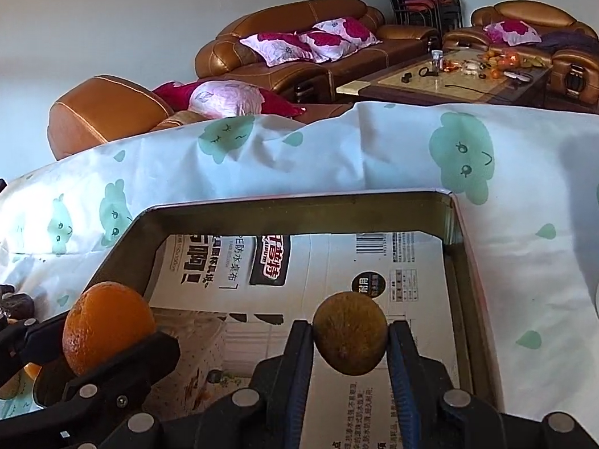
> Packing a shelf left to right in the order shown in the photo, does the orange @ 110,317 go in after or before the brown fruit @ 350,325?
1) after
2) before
2
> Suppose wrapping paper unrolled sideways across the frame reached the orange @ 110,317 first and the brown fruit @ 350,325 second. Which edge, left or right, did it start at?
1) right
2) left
2
